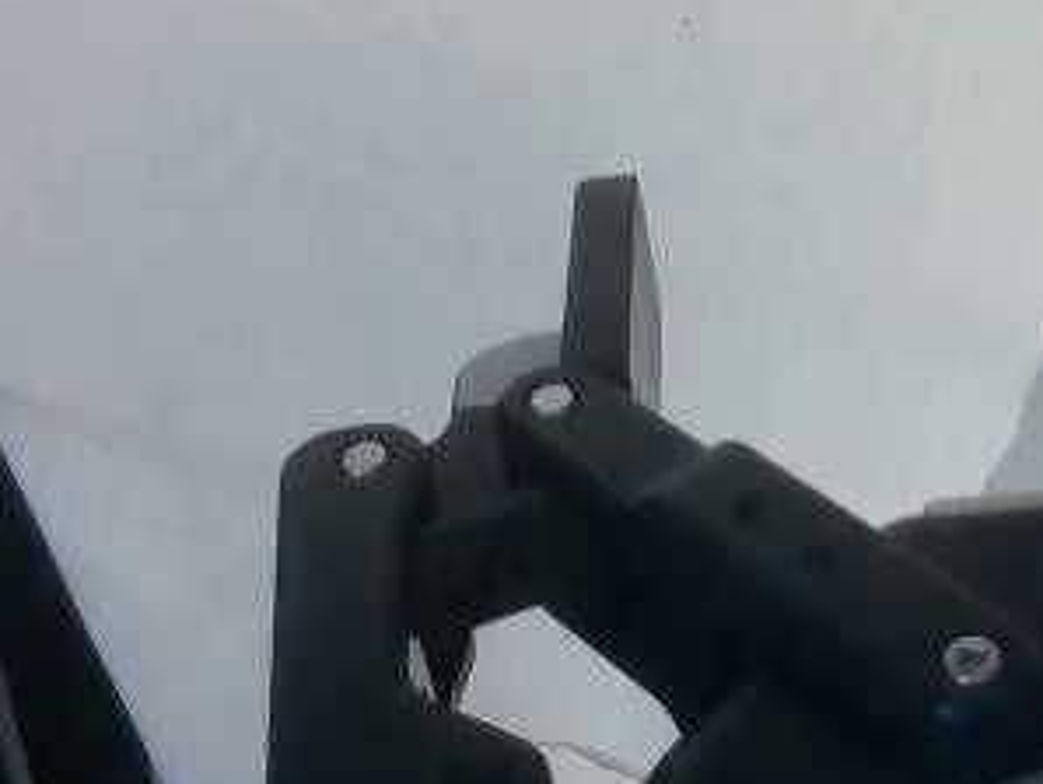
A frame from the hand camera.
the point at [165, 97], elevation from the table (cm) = 0.0
